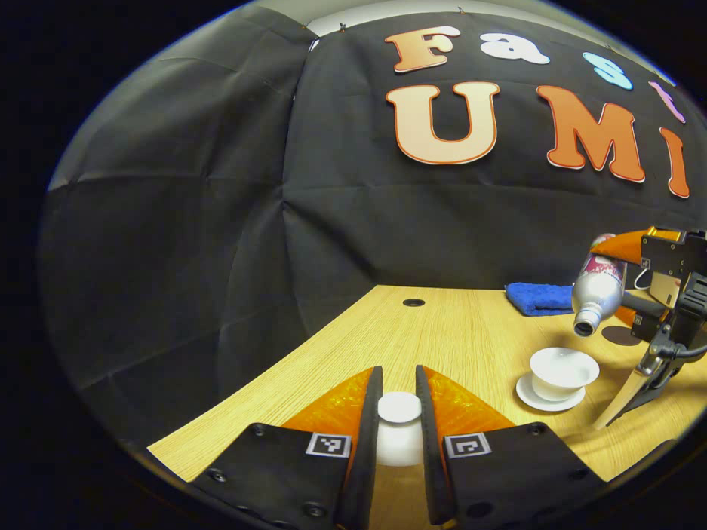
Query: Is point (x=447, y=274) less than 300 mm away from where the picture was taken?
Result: no
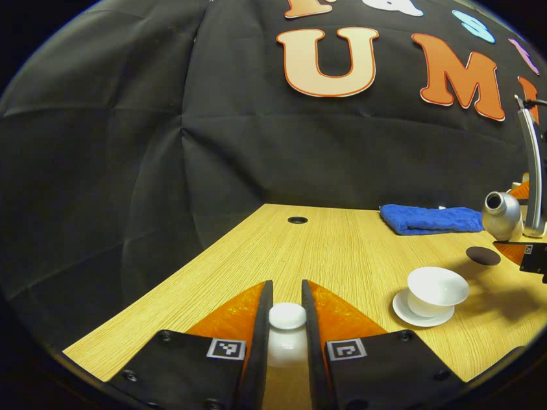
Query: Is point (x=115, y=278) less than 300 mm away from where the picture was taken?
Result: no
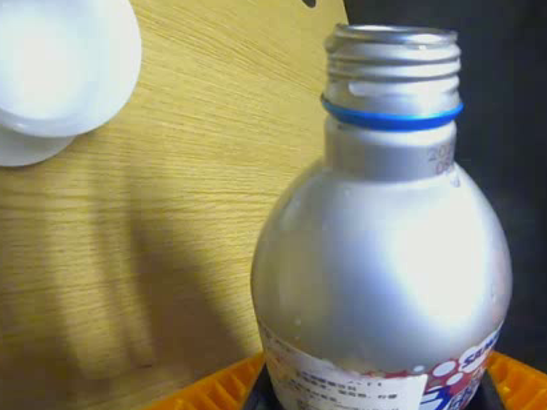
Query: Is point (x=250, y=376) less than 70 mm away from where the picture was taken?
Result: no
